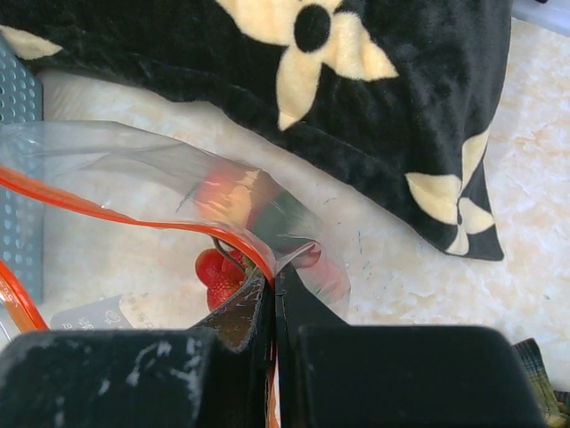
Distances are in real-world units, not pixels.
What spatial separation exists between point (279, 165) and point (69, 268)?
0.25 meters

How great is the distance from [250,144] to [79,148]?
19.0 cm

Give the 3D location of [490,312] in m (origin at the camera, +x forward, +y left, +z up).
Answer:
(0.357, -0.212, -0.099)

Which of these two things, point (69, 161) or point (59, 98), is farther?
point (59, 98)

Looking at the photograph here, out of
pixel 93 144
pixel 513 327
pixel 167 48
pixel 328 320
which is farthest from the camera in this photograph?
pixel 93 144

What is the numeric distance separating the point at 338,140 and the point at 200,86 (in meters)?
0.14

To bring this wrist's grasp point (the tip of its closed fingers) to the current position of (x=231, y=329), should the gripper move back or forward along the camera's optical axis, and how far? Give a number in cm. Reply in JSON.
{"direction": "back", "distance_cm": 7.3}

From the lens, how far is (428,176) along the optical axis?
298 mm

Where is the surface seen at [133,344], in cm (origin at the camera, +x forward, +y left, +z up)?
(3.3, 1.5, -1.2)

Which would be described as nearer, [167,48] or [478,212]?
[167,48]

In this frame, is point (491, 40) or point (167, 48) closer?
point (491, 40)

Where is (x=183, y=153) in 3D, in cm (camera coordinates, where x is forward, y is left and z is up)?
(39.2, 11.4, 7.1)

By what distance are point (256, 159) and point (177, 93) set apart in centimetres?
10.7

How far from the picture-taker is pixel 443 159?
0.29 m

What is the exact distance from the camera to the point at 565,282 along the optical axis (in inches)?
14.43

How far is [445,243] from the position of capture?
12.22 inches

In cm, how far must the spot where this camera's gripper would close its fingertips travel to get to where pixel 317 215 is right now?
23.6

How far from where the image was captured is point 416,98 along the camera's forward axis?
0.28 metres

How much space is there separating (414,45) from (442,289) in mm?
237

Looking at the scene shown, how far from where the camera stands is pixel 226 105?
13.54 inches

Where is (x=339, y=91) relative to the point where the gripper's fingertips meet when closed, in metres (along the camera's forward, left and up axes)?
(0.139, -0.049, 0.124)

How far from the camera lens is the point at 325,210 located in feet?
1.25

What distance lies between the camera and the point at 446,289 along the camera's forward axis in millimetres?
362

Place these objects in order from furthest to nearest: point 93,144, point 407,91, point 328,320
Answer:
1. point 93,144
2. point 407,91
3. point 328,320

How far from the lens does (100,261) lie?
0.36 metres

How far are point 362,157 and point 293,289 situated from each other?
0.792 ft

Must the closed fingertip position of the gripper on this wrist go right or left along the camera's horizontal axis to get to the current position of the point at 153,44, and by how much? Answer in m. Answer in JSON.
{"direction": "left", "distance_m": 0.116}
